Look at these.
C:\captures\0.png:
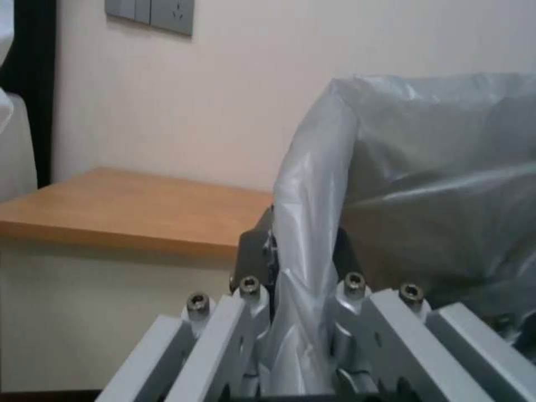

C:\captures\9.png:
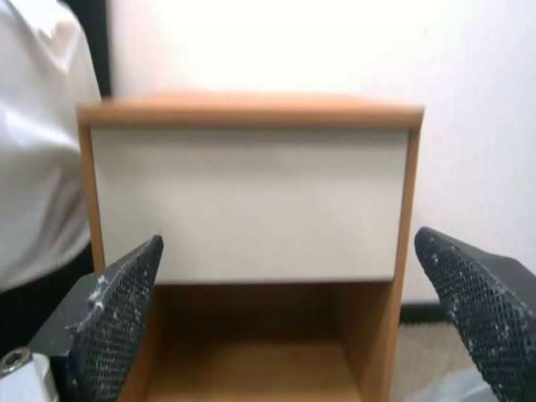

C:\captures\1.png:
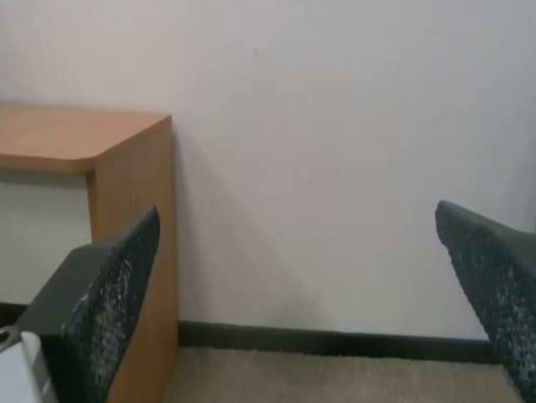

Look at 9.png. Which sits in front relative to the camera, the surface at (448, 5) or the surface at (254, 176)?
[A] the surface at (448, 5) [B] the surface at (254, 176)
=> B
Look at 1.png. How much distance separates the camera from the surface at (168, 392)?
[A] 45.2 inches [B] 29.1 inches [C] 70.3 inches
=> B
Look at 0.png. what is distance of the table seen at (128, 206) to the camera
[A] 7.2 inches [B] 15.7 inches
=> B
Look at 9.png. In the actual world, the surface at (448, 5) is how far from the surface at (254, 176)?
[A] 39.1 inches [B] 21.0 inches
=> B
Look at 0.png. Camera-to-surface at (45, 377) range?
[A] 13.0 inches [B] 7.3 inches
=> A
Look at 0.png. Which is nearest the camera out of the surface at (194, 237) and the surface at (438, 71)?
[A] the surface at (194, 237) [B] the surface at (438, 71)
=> A
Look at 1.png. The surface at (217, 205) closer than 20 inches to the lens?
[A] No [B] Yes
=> A
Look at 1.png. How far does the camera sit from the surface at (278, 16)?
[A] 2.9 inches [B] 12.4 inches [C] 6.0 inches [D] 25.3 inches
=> D
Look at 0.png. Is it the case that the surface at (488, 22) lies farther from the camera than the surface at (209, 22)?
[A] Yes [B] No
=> A
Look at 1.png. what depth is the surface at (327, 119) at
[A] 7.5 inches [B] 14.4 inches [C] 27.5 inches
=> C
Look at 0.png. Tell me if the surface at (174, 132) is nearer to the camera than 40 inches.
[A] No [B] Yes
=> B
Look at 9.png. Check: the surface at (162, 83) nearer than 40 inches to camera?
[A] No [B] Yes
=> B
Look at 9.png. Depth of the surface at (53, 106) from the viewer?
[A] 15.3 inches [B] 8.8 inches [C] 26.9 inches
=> A
